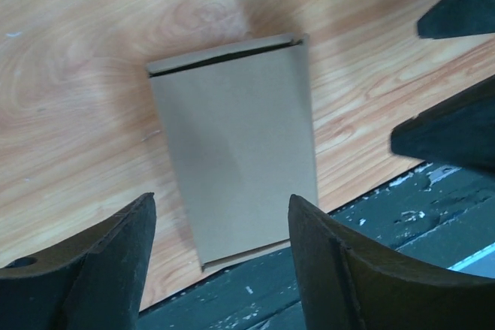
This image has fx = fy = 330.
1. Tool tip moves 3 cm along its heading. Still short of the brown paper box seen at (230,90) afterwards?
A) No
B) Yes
B
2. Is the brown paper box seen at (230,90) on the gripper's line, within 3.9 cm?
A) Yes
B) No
A
